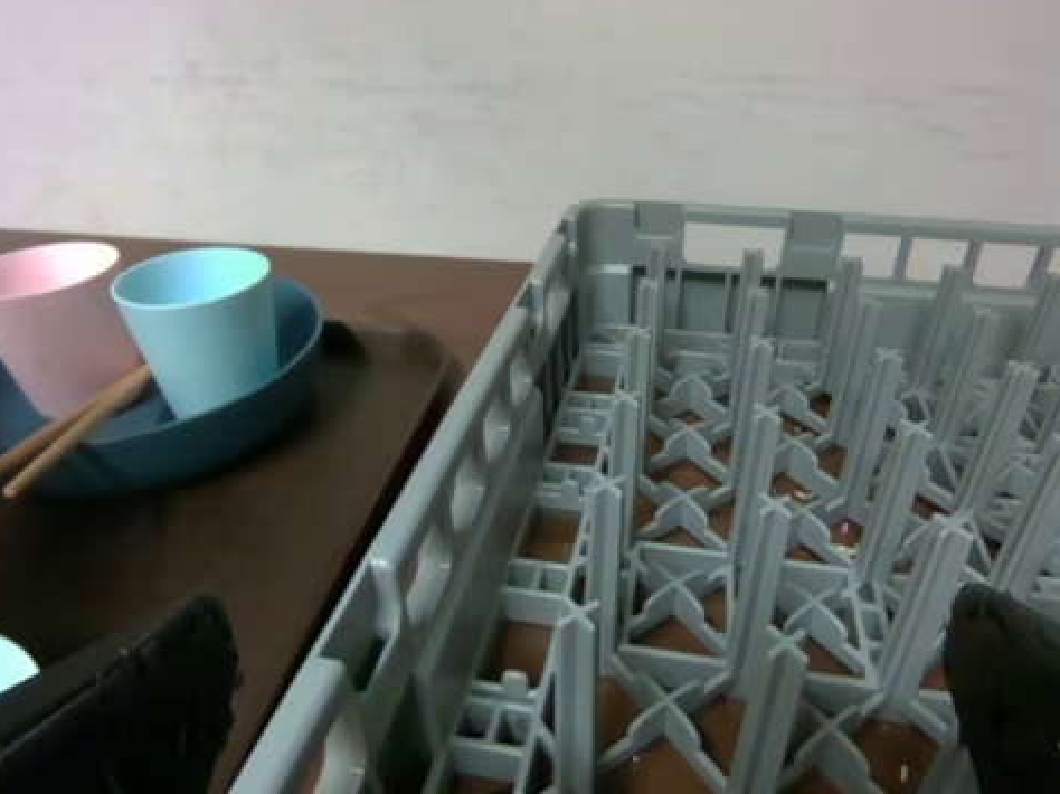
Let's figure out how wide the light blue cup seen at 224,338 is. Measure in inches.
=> 2.7
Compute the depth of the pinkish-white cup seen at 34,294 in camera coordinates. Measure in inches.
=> 13.8
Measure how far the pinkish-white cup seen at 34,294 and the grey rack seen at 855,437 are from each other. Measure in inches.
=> 15.8
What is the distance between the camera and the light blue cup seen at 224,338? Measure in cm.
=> 35.9
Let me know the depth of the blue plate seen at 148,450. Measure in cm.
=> 33.7
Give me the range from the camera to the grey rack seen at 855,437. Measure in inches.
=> 13.3
